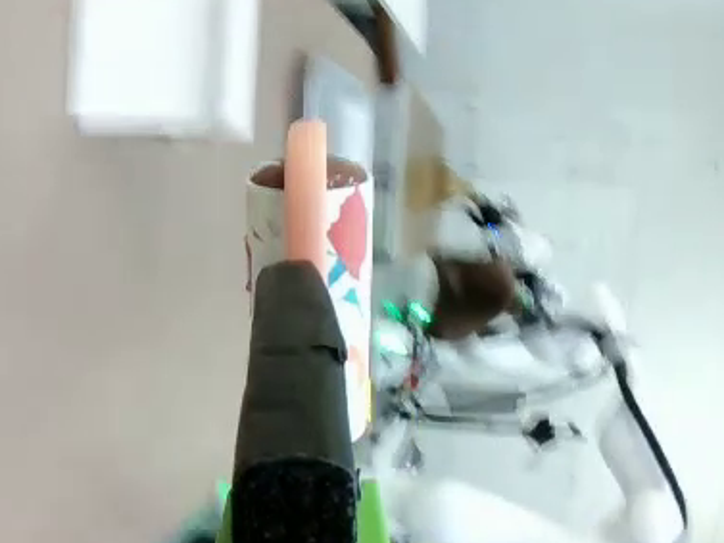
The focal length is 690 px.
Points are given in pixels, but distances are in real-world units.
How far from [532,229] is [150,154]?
3848 mm

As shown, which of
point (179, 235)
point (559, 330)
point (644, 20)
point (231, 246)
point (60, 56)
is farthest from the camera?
point (644, 20)

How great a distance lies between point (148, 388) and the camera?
0.528 m

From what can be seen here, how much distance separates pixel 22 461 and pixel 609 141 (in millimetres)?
4124

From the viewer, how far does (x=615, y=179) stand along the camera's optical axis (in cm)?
400.9

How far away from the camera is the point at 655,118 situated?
12.861 feet

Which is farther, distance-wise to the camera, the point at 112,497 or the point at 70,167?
the point at 112,497

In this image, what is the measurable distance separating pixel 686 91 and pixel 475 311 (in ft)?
11.887

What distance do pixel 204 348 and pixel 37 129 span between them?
306 millimetres

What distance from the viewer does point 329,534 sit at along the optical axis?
0.340ft

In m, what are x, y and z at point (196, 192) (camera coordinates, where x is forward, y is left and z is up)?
(0.590, 0.142, 0.070)

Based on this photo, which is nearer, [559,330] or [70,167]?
[70,167]

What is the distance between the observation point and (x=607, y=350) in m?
1.177

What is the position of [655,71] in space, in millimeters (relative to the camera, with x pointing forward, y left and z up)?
(3907, -1808, 1246)

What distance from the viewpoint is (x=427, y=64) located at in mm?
4319

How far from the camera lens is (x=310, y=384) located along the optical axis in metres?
0.125

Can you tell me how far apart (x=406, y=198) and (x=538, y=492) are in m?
2.459

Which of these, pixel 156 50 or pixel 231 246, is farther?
pixel 231 246

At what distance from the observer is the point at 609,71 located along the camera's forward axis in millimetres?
3990

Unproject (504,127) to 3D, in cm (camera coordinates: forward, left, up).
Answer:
(419.0, -88.5, 89.7)

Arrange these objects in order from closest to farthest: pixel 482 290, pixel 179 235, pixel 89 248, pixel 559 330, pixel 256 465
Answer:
pixel 256 465 → pixel 89 248 → pixel 179 235 → pixel 482 290 → pixel 559 330

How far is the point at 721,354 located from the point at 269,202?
168.75 inches

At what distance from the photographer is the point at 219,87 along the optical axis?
1.400 feet
